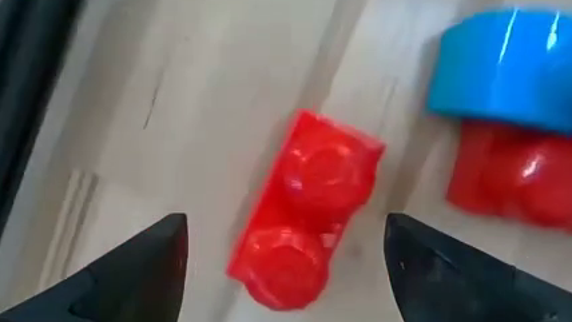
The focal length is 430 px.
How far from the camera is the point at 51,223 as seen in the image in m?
0.16

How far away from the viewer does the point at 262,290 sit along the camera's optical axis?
4.87 inches

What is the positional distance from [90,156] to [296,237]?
85 mm

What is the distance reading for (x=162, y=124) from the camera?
155 mm

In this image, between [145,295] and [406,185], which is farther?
[406,185]

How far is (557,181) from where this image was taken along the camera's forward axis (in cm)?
12.2

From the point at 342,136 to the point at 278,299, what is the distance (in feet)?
0.17

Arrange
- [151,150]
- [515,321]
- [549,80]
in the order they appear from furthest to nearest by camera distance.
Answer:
[151,150], [549,80], [515,321]

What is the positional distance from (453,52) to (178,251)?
0.10m

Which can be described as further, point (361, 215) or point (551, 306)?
point (361, 215)

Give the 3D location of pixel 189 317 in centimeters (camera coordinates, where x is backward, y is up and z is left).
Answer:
(-16.4, -6.0, 3.7)

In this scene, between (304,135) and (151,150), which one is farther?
(151,150)

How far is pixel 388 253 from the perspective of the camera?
0.352 ft

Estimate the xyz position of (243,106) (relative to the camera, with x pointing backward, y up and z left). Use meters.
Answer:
(-0.155, 0.020, 0.016)

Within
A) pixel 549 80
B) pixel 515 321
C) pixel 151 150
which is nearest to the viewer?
pixel 515 321

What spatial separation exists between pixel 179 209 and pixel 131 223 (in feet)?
0.06

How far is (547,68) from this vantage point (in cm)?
11.5

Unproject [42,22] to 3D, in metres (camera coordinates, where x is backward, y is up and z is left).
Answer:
(-0.138, 0.047, 0.082)

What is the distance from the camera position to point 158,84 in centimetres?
15.3

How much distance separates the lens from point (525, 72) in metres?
0.12

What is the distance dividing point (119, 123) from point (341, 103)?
8.1 centimetres

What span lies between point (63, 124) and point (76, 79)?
0.02 metres

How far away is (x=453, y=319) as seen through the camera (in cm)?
8.0
